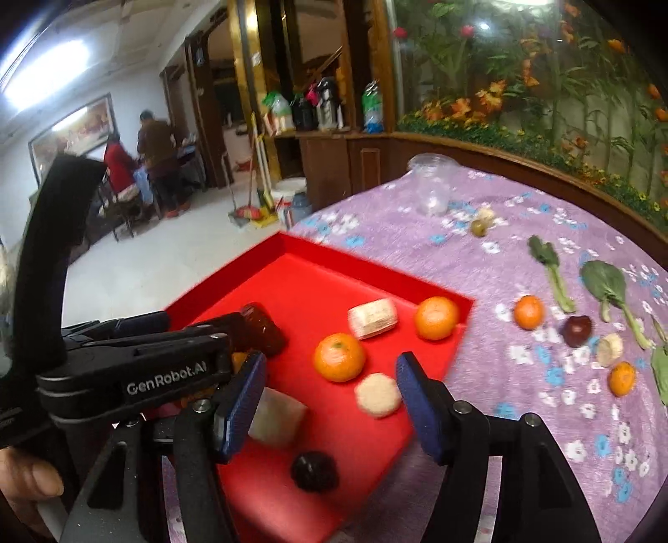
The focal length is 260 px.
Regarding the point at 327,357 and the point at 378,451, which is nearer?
the point at 378,451

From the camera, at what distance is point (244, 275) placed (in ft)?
0.935

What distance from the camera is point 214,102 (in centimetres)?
261.7

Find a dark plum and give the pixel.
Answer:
[576, 330]

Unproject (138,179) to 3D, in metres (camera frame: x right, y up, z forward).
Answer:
(-2.457, 1.387, 2.380)

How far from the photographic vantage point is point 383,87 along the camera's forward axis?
1.070 metres

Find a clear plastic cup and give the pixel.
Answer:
[432,188]

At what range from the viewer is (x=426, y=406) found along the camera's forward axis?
3.07 inches

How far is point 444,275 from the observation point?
0.862 feet

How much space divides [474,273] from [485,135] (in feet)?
3.814

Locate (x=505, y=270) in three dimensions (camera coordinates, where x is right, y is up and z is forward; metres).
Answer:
(0.213, 0.022, 0.258)

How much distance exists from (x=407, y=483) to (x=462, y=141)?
1374 millimetres

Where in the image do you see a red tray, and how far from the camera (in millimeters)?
(300, 267), 298 millimeters

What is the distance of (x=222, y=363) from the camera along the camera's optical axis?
101mm

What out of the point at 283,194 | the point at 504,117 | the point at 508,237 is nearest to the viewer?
the point at 508,237

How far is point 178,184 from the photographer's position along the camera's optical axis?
9.756ft

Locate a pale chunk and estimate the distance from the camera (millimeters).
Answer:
(275, 422), 140 millimeters

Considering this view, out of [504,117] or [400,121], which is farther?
[400,121]

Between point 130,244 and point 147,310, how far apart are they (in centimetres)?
161.4

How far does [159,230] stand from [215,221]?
0.876m

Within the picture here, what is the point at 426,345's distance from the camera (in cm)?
19.9
